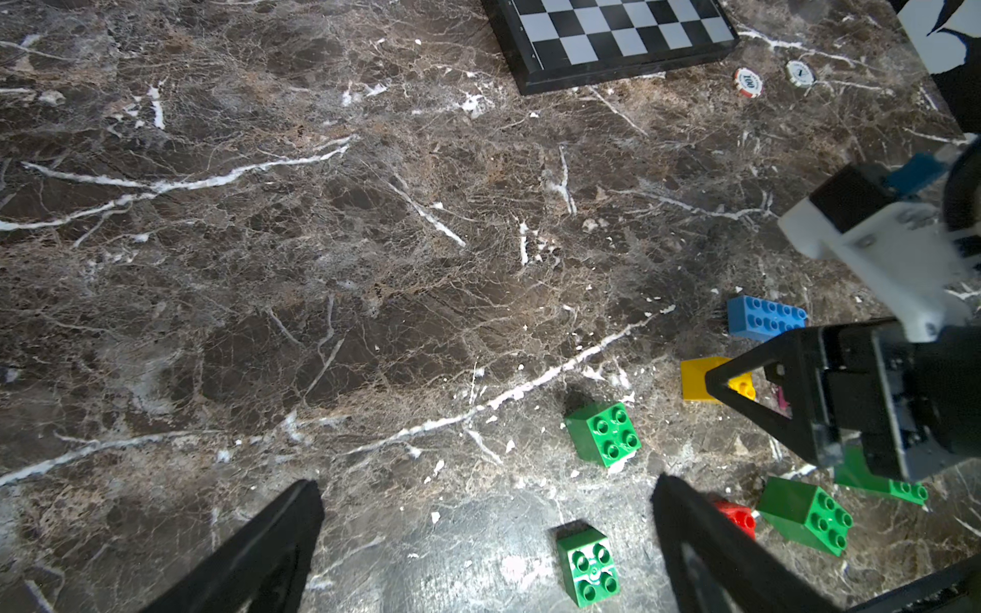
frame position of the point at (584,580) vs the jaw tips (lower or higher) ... lower
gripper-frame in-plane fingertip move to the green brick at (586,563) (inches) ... 3 right, then 6 down
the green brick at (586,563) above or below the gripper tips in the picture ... below
